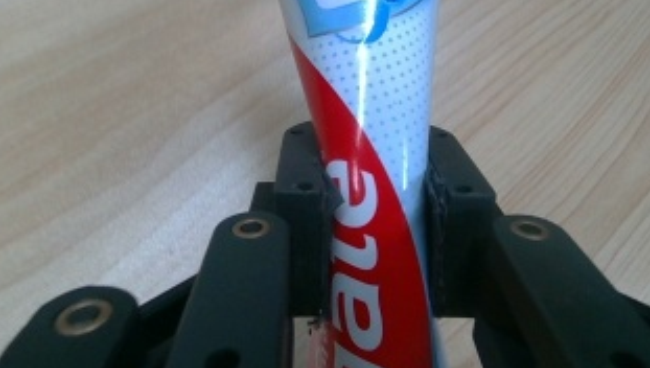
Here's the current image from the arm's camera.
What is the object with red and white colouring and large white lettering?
A toothpaste tube
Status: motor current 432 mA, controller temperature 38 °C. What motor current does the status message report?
432 mA
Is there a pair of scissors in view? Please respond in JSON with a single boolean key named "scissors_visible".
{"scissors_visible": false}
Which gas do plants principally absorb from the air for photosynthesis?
Carbon dioxide
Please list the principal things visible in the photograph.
Toothpaste tube, black gripper, wooden surface
How far from the camera would you say the toothpaste tube at (366, 113) is (centimetres)? Number only.
8.2
